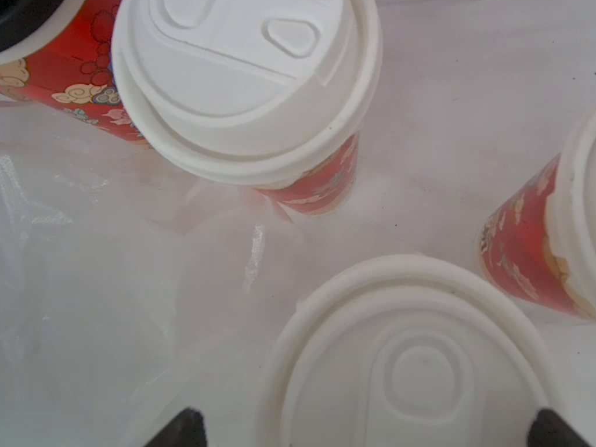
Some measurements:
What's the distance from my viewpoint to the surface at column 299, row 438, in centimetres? 10.2 cm.
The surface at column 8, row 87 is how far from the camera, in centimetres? 19.5 cm.
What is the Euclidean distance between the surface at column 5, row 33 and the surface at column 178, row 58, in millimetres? 77 mm.
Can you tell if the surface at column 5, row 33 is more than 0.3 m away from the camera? No.
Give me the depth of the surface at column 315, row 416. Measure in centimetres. 10.2 cm.
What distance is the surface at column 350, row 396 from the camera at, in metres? 0.101 m.
